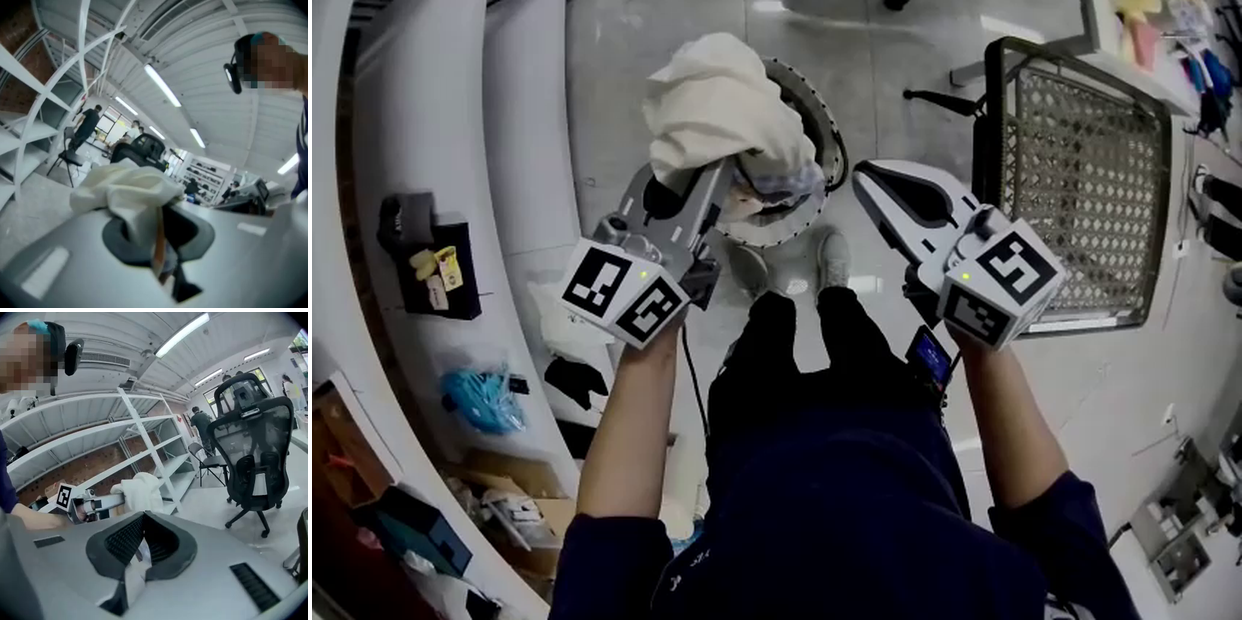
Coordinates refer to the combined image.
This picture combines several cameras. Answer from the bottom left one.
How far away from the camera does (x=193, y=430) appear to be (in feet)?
12.119

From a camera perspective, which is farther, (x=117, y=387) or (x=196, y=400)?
(x=196, y=400)

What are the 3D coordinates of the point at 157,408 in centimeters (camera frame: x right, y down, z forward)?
(13.0, -181.4, 256.5)

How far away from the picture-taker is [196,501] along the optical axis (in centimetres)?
129.6

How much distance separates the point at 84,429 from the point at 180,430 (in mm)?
1749

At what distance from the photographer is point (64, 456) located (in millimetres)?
779

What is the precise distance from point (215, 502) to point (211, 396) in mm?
5030

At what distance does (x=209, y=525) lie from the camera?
0.826 meters

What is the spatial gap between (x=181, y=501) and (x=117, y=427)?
147.6cm

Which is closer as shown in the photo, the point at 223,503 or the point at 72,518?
the point at 72,518

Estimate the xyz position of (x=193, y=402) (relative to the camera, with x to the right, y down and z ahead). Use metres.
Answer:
(2.151, -3.345, 4.104)

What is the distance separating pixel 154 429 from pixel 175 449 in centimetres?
67.1

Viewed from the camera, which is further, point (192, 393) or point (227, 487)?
point (192, 393)

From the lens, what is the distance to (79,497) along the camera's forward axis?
0.573 ft

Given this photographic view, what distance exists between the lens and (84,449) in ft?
3.205

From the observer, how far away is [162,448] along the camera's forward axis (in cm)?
220.4

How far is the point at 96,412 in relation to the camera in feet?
3.354
